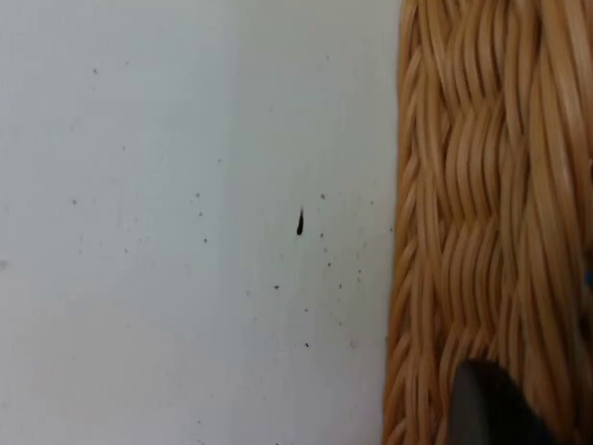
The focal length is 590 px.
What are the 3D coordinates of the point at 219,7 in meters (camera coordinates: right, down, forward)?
(-0.017, -0.047, 0.130)

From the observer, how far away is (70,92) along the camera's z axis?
0.110 meters

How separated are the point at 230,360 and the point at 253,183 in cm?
4.0

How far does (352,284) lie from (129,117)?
0.223 feet

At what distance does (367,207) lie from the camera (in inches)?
5.99

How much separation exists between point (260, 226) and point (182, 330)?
0.094 ft

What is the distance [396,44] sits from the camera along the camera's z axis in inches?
6.21

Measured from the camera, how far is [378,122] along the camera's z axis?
0.506 ft

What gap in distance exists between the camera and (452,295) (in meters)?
0.131

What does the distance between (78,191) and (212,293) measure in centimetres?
3.5

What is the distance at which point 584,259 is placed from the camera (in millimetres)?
99

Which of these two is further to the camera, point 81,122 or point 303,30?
point 303,30

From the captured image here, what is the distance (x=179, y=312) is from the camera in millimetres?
125

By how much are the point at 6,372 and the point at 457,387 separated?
8.3 cm

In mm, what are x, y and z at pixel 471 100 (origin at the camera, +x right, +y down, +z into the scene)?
(38, -26, 129)

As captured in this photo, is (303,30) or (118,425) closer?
(118,425)

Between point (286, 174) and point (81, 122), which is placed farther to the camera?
point (286, 174)

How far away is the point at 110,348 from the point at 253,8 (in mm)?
80

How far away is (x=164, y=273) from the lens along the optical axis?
0.407 ft

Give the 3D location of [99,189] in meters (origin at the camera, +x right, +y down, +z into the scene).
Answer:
(-0.038, -0.006, 0.116)

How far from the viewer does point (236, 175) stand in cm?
13.1
